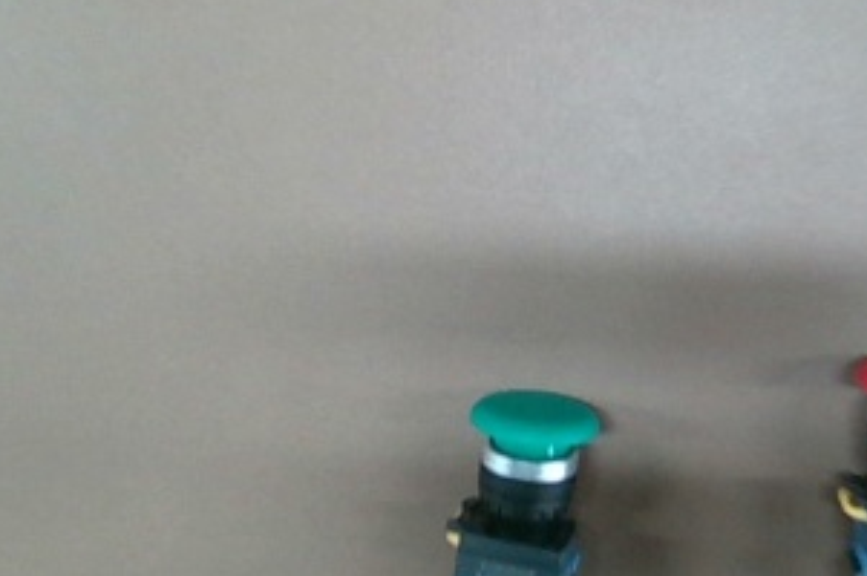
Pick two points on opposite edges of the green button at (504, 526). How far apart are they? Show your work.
Physical size ≈ 3.8 cm
Endpoints: (451, 518), (577, 539)
Size in the image = √((577 - 451)² + (539 - 518)²) = 128 px
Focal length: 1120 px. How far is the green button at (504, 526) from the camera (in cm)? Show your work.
Distance from the camera = focal length · physical size / size in the image = 1120 · 3.8 / 128 = 33.2 cm
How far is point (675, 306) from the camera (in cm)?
34.4
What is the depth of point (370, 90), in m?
0.351
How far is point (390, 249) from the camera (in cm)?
35.4
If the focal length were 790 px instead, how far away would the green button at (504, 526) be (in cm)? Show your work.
Distance from the camera = focal length · physical size / size in the image = 790 · 3.8 / 128 = 23.5 cm
